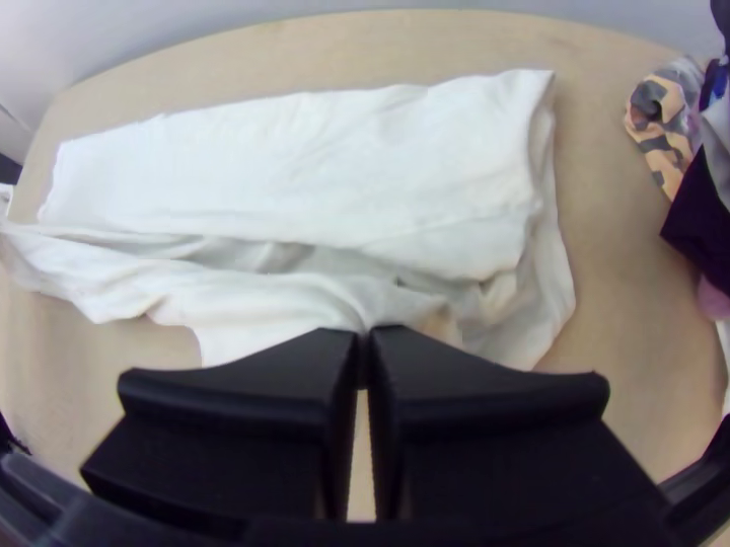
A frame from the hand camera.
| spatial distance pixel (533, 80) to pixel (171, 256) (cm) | 29.5 |
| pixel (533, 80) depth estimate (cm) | 18.6 |
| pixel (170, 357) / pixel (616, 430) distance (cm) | 34.2 |
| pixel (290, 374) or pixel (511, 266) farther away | pixel (511, 266) |
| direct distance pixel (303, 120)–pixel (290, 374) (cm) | 24.1 |
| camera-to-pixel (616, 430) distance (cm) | 17.3 |
